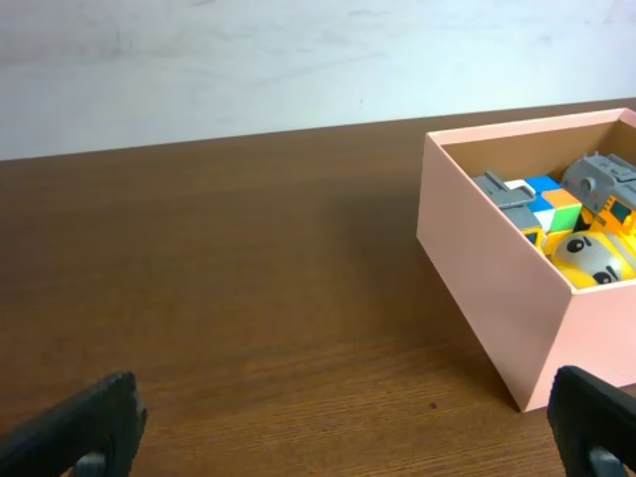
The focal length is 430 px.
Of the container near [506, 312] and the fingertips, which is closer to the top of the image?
the container near [506, 312]
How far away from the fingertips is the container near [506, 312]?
19.5 cm
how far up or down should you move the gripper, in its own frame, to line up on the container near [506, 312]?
down: 8.5 cm
